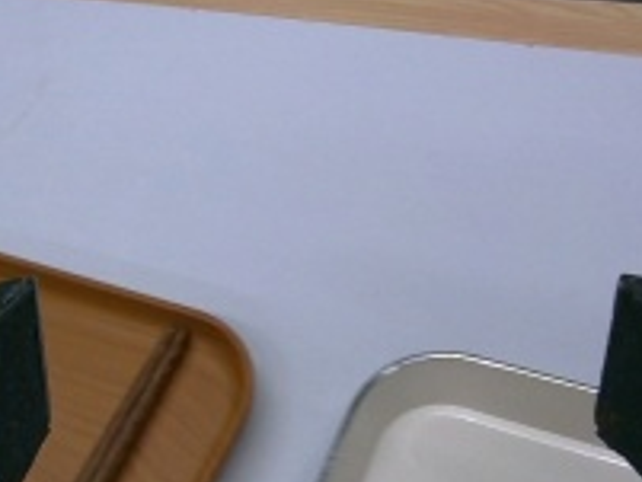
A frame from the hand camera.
### quick check: pixel (x=212, y=167) or pixel (x=375, y=298) closer to cam?
It looks like pixel (x=375, y=298) is nearer.

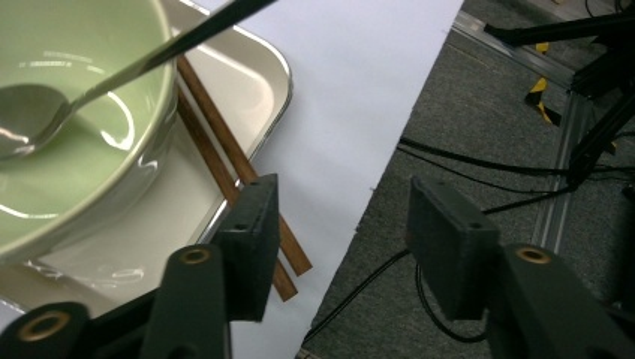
### quick check: pixel (x=110, y=80) or pixel (x=424, y=121) closer to cam?
It looks like pixel (x=110, y=80) is nearer.

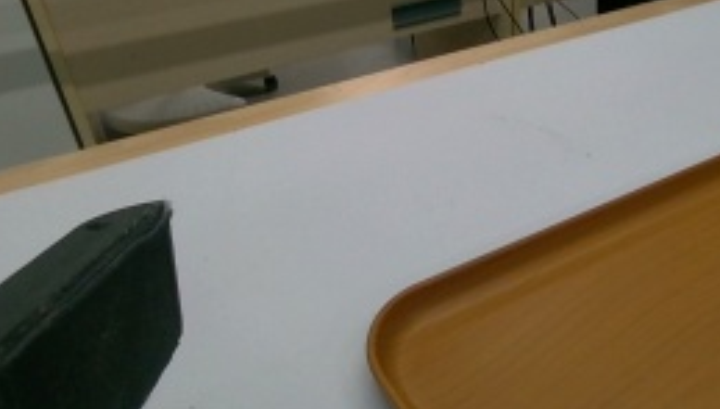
### quick check: pixel (x=576, y=190) or pixel (x=271, y=365) closer to cam?
It looks like pixel (x=271, y=365) is nearer.

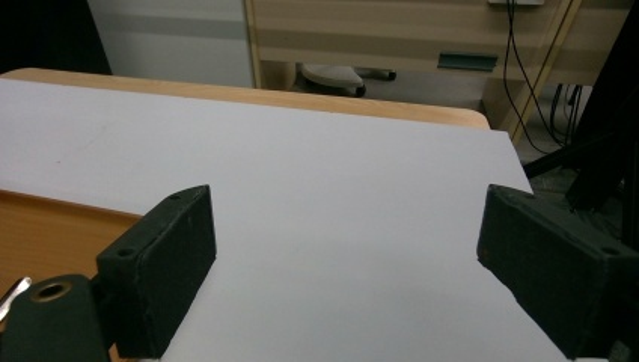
### quick check: pixel (x=461, y=82) or pixel (x=311, y=193) closer to cam?
It looks like pixel (x=311, y=193) is nearer.

